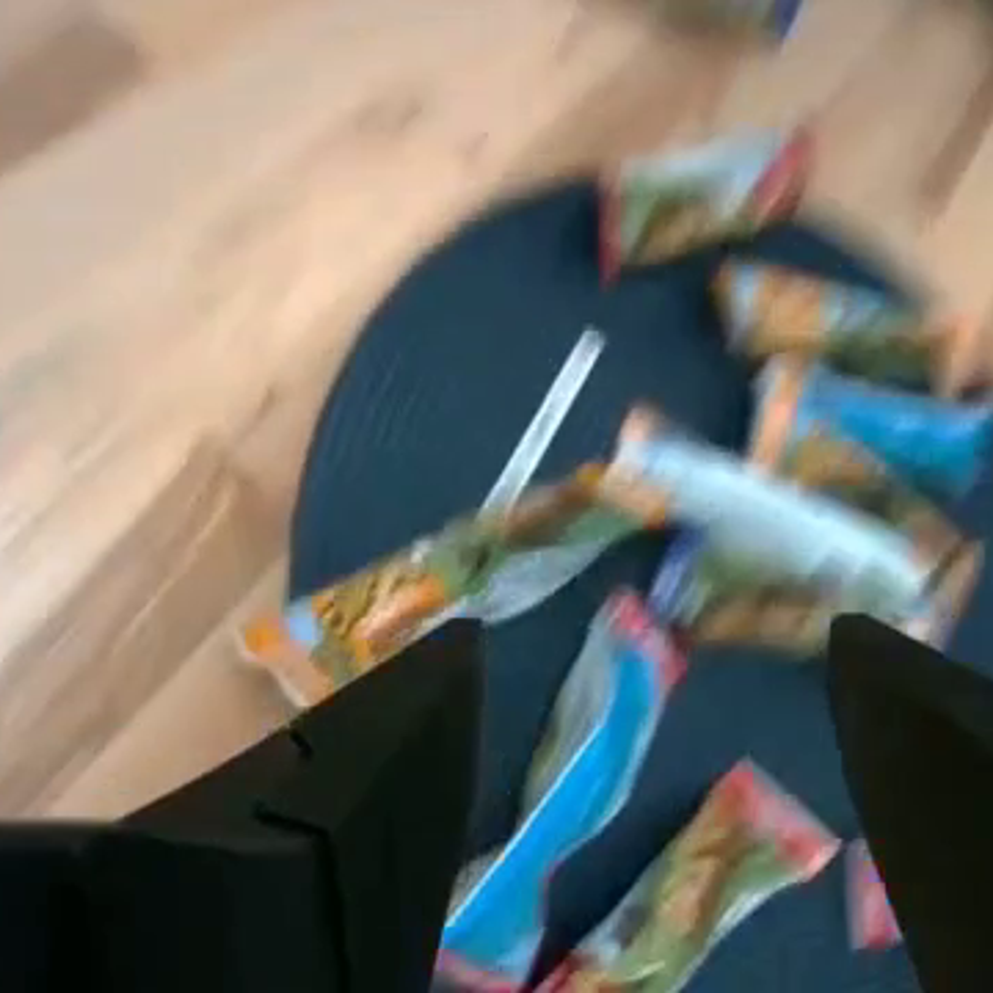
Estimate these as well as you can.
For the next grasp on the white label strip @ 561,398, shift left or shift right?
left

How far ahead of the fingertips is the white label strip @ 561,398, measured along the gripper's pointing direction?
0.220 meters

